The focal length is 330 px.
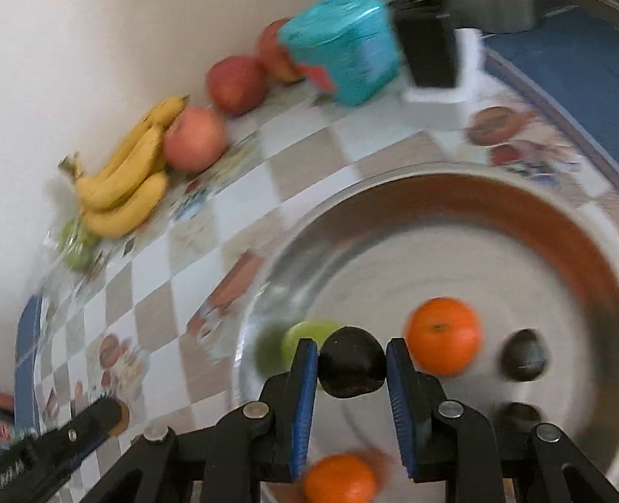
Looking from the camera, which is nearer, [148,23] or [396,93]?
[396,93]

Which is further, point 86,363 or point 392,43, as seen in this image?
point 86,363

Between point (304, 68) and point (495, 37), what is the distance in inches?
7.99

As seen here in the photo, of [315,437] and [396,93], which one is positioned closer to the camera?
[315,437]

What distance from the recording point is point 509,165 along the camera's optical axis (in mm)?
191

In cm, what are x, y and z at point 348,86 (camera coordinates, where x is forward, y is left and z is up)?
(26.3, -3.1, 14.6)

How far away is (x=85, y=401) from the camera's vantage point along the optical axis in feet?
1.04

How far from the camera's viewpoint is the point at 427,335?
0.475ft

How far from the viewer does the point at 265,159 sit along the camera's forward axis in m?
0.31

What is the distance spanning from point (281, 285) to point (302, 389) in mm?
123

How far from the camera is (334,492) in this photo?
13.4 centimetres

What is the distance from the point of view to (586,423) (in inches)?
4.13

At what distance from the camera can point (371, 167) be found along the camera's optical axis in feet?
0.80

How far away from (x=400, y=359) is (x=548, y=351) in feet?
0.34

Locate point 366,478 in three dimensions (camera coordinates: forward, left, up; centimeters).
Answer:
(13.8, -2.6, -11.7)

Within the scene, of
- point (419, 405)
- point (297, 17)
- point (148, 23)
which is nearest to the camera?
point (419, 405)

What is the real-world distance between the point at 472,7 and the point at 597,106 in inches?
6.86

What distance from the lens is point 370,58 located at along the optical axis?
0.24 metres

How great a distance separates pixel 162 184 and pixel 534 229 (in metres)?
0.36

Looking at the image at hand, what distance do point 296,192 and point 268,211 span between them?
0.091ft

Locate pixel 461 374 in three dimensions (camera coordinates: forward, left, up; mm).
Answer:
(157, -82, -68)

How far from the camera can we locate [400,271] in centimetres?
19.8

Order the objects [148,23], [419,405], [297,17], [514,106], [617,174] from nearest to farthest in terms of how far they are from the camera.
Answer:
[419,405] < [617,174] < [514,106] < [297,17] < [148,23]
